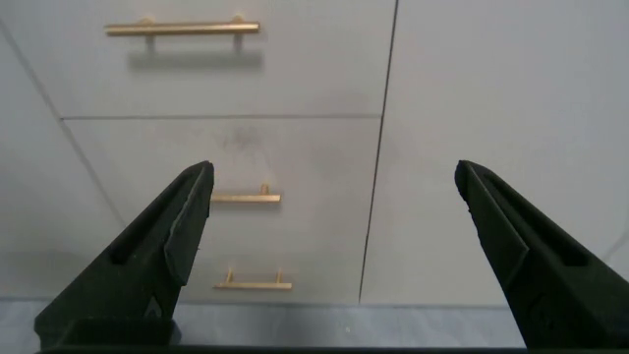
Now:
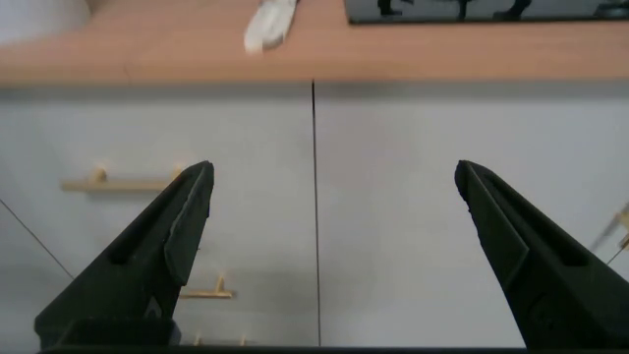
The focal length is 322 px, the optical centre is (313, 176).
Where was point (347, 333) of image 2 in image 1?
[388, 275]
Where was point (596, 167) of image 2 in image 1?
out of view
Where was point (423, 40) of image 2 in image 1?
out of view
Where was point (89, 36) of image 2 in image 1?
out of view
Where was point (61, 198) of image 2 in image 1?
[102, 68]
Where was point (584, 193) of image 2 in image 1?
out of view
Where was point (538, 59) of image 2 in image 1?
out of view
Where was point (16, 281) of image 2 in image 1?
[38, 199]
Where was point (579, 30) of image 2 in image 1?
out of view
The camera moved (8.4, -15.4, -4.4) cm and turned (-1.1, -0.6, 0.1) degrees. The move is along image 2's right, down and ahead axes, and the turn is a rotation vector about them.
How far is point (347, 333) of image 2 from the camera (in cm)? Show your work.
Match in image 1: (388, 275)
Lens distortion: small
Corrected for the turn = (388, 275) rotated by (1.1, 0.6, -0.1) degrees = (391, 268)
Parallax in y = 268 − 333 = -65 px
Pixels from centre = 268 − 176 = 92 px
Depth = (focal length × move down − pixels from centre × move ahead) / parallax = (322 × (-15.4) − 92 × (-4.4)) / (-65) = (-4958.8 − (-404.8)) / (-65) = -4554 / (-65) = 70.1 cm
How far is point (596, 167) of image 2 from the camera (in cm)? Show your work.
Match in image 1: out of view, so can't triangulate
Depth by eye ≈ 36.4 cm
